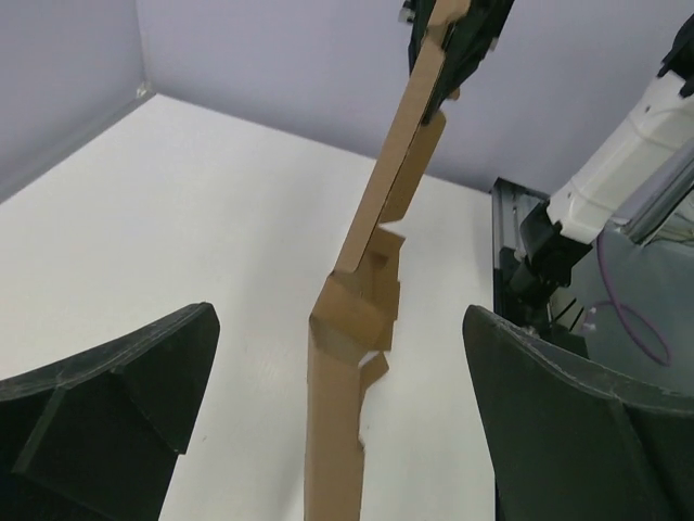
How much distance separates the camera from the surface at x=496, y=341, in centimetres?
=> Somewhere near 12cm.
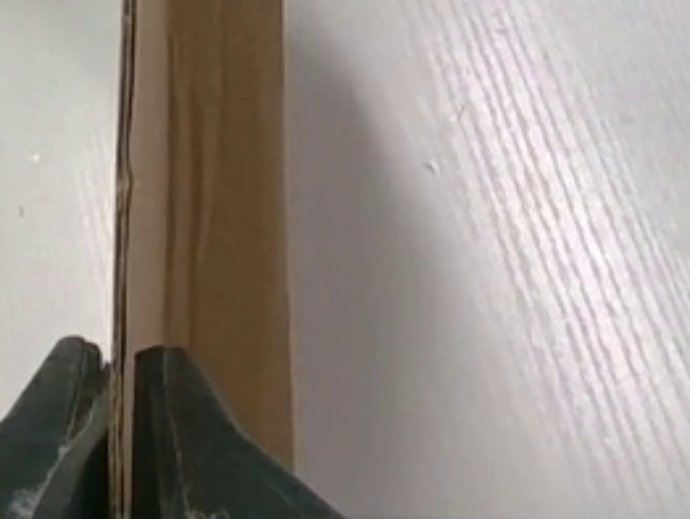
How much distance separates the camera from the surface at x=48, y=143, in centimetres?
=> Somewhere near 42cm.
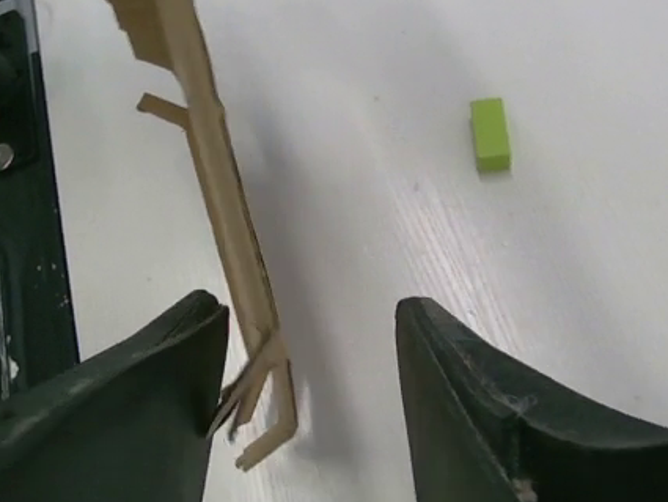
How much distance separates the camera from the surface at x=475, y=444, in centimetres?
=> Somewhere near 8cm.
